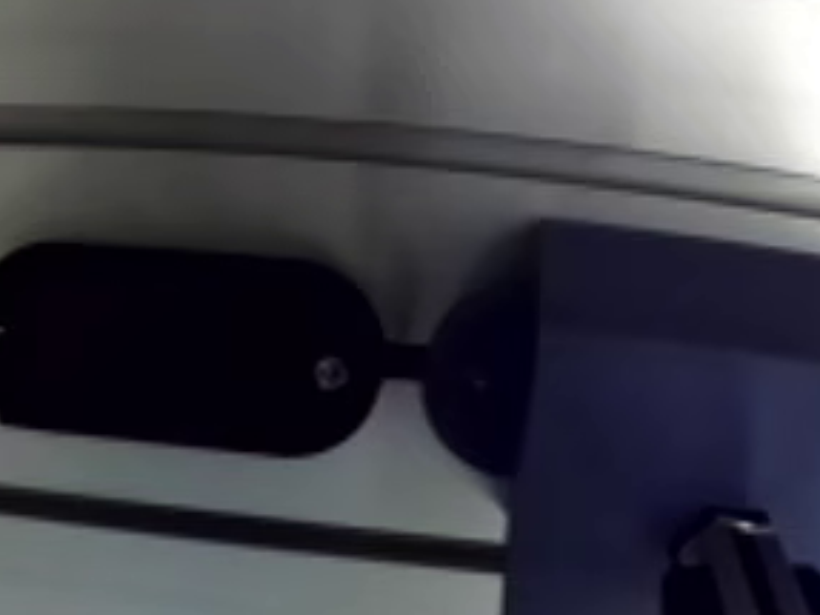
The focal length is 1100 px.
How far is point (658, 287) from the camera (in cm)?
19.7
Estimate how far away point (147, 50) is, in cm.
21.4
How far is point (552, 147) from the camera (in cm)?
23.1
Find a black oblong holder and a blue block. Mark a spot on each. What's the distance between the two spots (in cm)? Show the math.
Black oblong holder: pixel (170, 347), depth ≈ 23.3 cm
Blue block: pixel (712, 439), depth ≈ 18.0 cm
Difference across the image ≈ 11.3 cm
Depth difference = 23.3 − 18.0 = 5.3 cm
Distance = √(difference across the image² + depth difference²) = √(11.3² + 5.3²) = 12.5 cm
